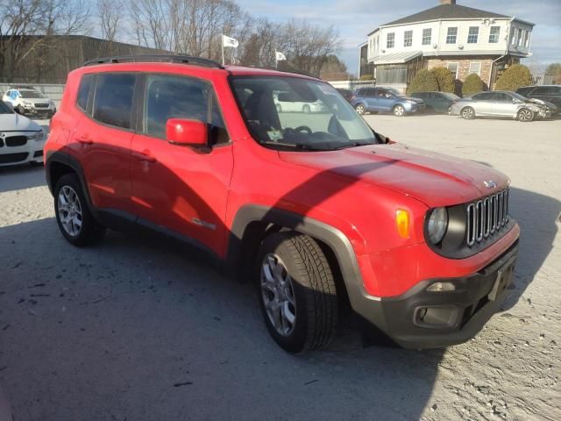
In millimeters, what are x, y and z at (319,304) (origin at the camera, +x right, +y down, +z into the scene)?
(235, 568, 2762)

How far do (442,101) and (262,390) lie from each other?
1144 inches

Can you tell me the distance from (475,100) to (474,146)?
530 inches

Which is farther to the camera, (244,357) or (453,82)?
(453,82)

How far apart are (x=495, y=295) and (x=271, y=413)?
1519 millimetres

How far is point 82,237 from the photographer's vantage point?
4.77 meters

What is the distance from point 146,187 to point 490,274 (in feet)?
8.73

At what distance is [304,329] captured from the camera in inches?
111

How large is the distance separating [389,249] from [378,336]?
53 cm

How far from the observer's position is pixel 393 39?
4794cm

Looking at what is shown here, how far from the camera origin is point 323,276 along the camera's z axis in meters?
2.76

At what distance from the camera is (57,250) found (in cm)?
484

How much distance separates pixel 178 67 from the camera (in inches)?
145

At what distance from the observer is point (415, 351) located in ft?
10.2

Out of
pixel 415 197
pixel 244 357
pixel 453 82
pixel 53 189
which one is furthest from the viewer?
pixel 453 82

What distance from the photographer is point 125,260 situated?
4625mm

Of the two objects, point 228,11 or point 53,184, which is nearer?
point 53,184

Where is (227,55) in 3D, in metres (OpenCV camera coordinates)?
(-4.40, -12.82, 37.97)

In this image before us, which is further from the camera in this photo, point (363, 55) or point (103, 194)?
point (363, 55)

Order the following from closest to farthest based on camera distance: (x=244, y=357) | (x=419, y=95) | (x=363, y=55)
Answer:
(x=244, y=357)
(x=419, y=95)
(x=363, y=55)

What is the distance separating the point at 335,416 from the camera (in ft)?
8.16

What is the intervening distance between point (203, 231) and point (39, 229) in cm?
316

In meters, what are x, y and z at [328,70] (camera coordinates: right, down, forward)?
(7.73, -22.63, 74.12)
